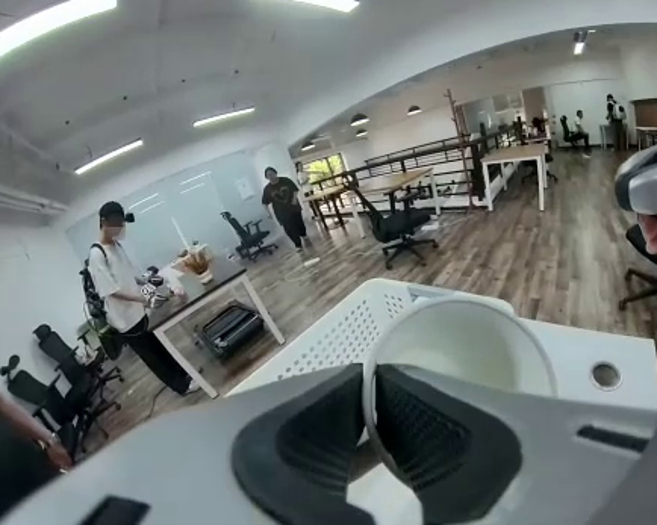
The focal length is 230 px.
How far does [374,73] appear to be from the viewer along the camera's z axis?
3.024 metres

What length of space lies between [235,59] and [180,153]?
2158mm

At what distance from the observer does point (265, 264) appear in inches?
166.84

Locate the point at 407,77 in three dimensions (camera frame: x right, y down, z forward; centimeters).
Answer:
(108.3, -277.9, 269.2)

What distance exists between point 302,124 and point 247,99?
1393mm

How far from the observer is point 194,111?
4125 millimetres

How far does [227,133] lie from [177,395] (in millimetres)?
5086

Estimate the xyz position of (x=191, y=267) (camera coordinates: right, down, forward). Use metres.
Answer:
(-1.069, 0.039, 1.703)

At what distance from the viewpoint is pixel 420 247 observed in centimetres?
255.7

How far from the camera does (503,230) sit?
6.944 ft

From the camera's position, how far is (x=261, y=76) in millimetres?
4018

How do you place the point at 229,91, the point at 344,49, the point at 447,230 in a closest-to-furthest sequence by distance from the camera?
1. the point at 447,230
2. the point at 344,49
3. the point at 229,91

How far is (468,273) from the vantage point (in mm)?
1788

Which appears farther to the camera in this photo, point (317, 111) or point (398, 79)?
point (317, 111)

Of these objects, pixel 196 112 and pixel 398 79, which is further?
pixel 196 112

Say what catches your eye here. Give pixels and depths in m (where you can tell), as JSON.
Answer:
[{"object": "basket", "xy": [326, 336], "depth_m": 0.357}, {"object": "cup", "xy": [468, 348]}]

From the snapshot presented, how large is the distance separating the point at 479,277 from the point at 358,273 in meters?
1.307

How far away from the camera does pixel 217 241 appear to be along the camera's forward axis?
4.934 metres
